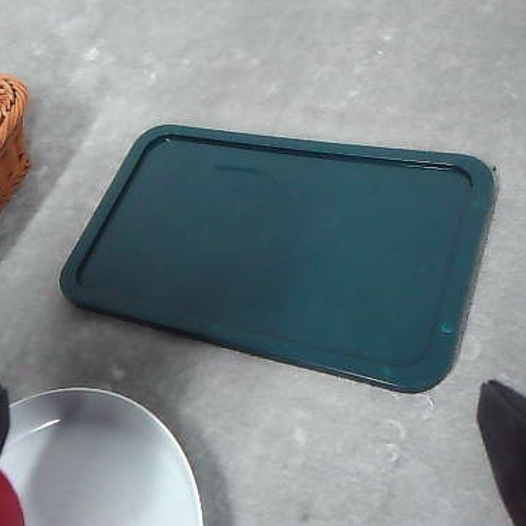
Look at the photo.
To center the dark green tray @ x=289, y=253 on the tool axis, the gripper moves 3.0 centimetres to the right and 8.0 centimetres down.
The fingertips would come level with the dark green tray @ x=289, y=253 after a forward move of 28.0 centimetres.
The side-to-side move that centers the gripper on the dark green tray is 3.0 centimetres to the right.
